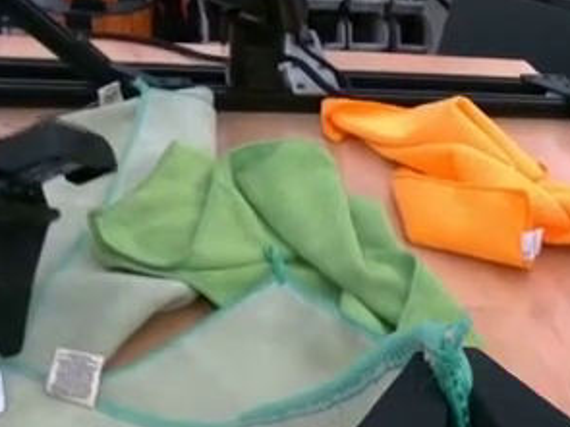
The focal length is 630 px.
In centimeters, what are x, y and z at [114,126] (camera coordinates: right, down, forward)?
(-14.2, -7.3, 57.3)

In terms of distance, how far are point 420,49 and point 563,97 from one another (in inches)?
67.71

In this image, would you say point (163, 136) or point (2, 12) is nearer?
point (163, 136)

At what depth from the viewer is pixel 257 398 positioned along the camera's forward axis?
343 mm

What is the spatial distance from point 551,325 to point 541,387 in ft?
0.200

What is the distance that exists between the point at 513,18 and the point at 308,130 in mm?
1613

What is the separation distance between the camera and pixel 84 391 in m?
0.343

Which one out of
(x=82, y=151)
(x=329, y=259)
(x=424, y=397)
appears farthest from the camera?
(x=329, y=259)

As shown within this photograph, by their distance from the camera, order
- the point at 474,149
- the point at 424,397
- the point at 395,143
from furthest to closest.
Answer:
the point at 395,143, the point at 474,149, the point at 424,397

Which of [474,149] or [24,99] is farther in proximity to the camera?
[24,99]

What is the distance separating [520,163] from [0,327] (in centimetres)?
40.6

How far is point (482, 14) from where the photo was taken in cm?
201.8

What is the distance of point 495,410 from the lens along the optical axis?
0.244 ft

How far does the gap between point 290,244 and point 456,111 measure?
0.201 metres

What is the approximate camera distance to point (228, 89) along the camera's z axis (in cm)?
65.1

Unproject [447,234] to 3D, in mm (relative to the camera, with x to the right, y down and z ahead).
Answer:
(125, 16, 465)

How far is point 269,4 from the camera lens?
0.606 metres

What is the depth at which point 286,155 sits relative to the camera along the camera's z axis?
505 millimetres

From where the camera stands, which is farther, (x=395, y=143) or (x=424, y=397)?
(x=395, y=143)

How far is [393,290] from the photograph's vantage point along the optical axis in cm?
39.3

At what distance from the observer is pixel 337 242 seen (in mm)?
425

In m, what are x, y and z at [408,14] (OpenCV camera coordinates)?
(0.455, -0.719, 2.282)

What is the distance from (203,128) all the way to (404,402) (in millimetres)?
492
